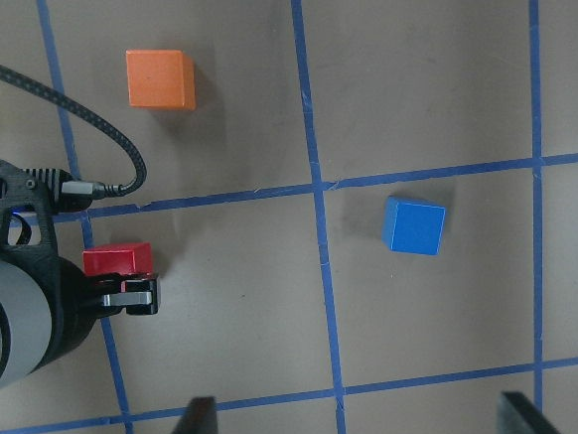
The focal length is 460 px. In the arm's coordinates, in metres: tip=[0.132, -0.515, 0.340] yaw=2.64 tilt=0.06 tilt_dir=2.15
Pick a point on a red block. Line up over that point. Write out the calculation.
Red block: pixel (124, 258)
Going straight down, the gripper lands at: (315, 247)
Error right in the picture ~ -0.187 m
Error up in the picture ~ 0.004 m
Picture right, in the arm's axes = (cos(yaw), sin(yaw)) = (cos(2.64), sin(2.64)) = (-0.877, 0.481)
Picture up, in the arm's axes = (-sin(yaw), cos(yaw)) = (-0.481, -0.877)
Move = error right * picture right + error up * picture up = -0.187 * (-0.877, 0.481) + 0.004 * (-0.481, -0.877) = (0.162, -0.093) m
Target = tip + move = (0.132, -0.515) + (0.162, -0.093) = (0.294, -0.608) m
Length of the move = sqrt(0.162**2 + (-0.093)**2) = 0.187 m
Lined up to begin with (within 0.02 m)? 0.187 >= 0.02, so no
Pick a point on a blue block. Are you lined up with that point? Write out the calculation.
Blue block: pixel (413, 222)
Going straight down, the gripper lands at: (315, 247)
Error right in the picture ~ 0.095 m
Error up in the picture ~ 0.030 m
Picture right, in the arm's axes = (cos(yaw), sin(yaw)) = (cos(2.64), sin(2.64)) = (-0.877, 0.481)
Picture up, in the arm's axes = (-sin(yaw), cos(yaw)) = (-0.481, -0.877)
Move = error right * picture right + error up * picture up = 0.095 * (-0.877, 0.481) + 0.030 * (-0.481, -0.877) = (-0.098, 0.019) m
Target = tip + move = (0.132, -0.515) + (-0.098, 0.019) = (0.034, -0.496) m
Length of the move = sqrt((-0.098)**2 + 0.019**2) = 0.100 m
Lined up (within 0.02 m)? 0.100 >= 0.02, so no
